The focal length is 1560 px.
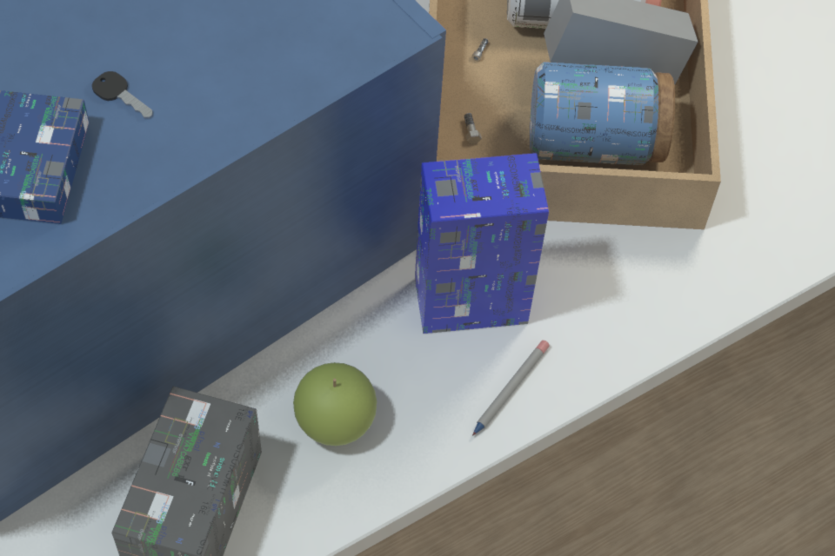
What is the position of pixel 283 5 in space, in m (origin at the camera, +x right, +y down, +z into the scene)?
(-0.101, -0.205, 1.168)

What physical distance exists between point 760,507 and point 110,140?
1232 millimetres

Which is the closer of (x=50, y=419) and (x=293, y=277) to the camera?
(x=50, y=419)

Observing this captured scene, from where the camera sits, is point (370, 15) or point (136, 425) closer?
point (370, 15)

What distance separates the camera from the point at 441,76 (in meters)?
1.204

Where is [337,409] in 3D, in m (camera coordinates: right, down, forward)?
(-0.063, 0.105, 1.235)

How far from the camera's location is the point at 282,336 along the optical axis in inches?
52.54

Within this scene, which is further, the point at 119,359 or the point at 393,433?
the point at 393,433

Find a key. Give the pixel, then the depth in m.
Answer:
(116, 90), 1.116 m

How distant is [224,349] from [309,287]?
0.288 feet

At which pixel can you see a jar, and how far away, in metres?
[601,114], 1.372 metres

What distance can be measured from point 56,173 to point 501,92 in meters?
0.552

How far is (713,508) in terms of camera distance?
2.048 meters

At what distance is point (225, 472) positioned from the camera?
118.0 centimetres

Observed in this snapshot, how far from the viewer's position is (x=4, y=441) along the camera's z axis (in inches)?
45.45

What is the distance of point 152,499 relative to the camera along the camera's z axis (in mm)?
1166

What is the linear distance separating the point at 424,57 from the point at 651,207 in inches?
12.50

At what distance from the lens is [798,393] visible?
2144 mm

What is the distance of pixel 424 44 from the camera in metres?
1.153
